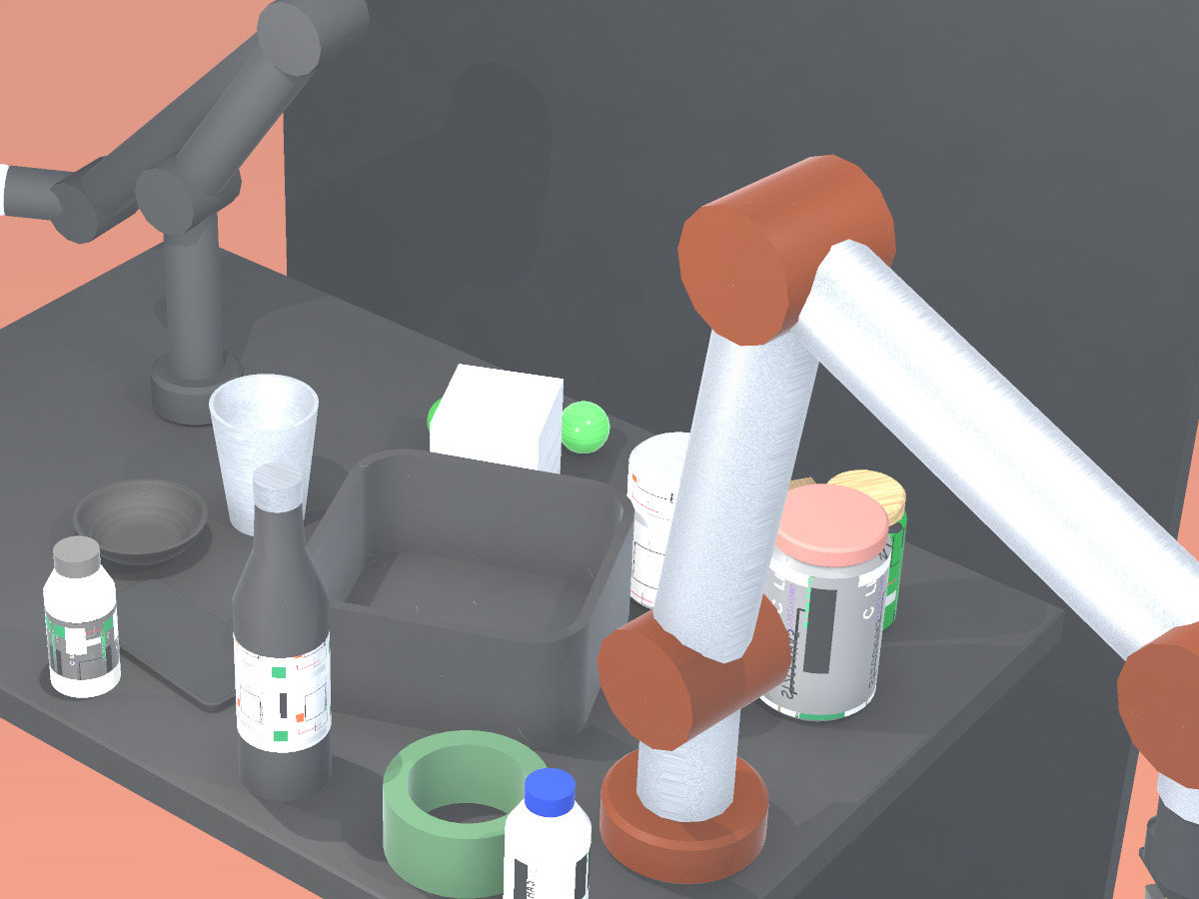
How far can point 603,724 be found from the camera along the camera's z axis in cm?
194.2

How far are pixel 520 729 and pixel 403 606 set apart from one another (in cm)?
17.0

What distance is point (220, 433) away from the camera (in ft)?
6.76

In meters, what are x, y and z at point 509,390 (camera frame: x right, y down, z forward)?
(-0.066, -0.043, 2.126)

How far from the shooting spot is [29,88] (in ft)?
13.49

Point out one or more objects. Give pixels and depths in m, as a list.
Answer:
- phone (178, 643): 1.985 m

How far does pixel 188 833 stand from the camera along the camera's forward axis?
9.199 feet

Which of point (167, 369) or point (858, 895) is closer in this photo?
point (167, 369)

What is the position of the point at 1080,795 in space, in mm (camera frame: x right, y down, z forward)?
(385, 277, 2333)

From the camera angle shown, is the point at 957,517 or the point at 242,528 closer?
the point at 242,528

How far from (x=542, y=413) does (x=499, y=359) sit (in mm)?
427

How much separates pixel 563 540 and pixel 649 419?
0.40 meters

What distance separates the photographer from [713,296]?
157.4 cm

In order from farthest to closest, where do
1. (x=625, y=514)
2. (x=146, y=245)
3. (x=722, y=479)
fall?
1. (x=146, y=245)
2. (x=625, y=514)
3. (x=722, y=479)

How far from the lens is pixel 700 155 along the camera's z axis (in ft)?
7.49

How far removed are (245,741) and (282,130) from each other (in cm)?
228.1

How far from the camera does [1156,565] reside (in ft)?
4.81

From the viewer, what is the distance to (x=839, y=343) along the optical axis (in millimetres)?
1538
